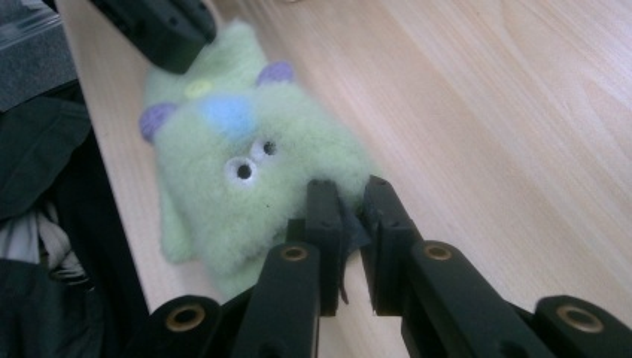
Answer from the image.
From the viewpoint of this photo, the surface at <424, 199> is 16.0 cm away.
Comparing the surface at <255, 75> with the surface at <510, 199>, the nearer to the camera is the surface at <255, 75>.
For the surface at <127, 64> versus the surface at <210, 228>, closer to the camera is the surface at <210, 228>.
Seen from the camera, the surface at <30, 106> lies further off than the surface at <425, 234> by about 14.3 cm.
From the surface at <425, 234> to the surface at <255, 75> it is 10.4 cm.
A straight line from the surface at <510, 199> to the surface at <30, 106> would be 39.1 cm long.
